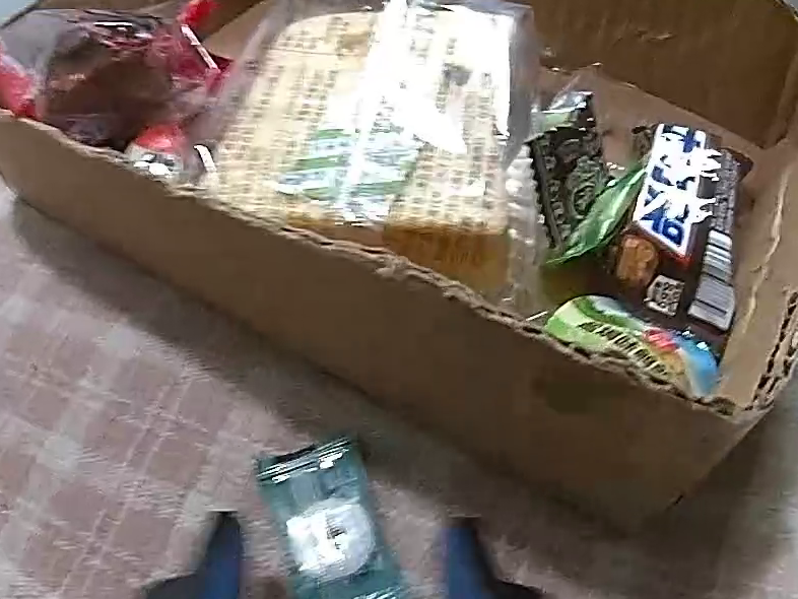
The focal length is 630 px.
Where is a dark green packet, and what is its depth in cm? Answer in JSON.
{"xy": [348, 586], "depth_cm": 13.1}
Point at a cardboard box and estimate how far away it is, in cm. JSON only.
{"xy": [721, 50], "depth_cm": 16.4}
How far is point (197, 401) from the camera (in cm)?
16.4
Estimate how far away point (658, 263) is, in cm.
13.8
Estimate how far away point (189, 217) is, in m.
0.122
